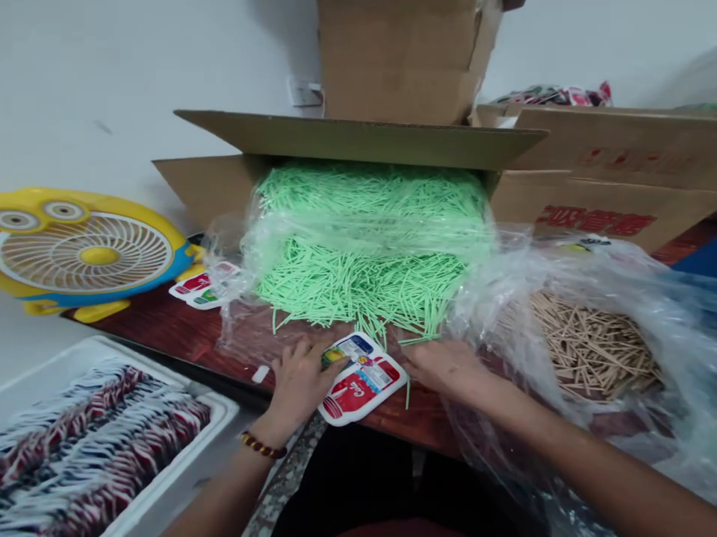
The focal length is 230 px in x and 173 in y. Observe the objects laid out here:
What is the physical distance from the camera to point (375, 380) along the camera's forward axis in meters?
0.351

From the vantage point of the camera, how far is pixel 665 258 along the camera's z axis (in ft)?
2.191

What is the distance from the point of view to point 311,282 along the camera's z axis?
0.483 meters

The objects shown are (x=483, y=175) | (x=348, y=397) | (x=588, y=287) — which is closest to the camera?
(x=348, y=397)

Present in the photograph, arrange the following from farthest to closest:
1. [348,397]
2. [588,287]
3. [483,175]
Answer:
[483,175], [588,287], [348,397]

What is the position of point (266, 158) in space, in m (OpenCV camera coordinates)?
(-0.191, -0.308, 0.519)

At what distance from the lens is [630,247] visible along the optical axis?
48.1 cm

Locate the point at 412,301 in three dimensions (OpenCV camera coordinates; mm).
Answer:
(111, 88, 464)

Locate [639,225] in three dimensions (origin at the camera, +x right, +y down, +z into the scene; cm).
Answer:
(69.2, -14.3, 51.5)

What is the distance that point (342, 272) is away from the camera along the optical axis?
0.471 m

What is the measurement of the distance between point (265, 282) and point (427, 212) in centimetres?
39.9

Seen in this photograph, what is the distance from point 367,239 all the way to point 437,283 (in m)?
0.189

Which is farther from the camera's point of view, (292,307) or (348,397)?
(292,307)

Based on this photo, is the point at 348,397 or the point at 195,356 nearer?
the point at 348,397

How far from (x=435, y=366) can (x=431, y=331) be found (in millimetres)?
165

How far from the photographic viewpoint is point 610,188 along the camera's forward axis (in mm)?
474

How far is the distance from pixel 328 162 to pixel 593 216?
0.658 metres

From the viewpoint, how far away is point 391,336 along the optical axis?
1.401 feet

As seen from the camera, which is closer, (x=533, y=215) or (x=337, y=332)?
(x=337, y=332)

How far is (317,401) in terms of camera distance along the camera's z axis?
309mm

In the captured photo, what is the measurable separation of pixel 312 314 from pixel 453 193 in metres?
0.460

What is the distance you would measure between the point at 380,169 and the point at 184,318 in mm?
598

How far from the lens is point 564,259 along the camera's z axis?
445 millimetres
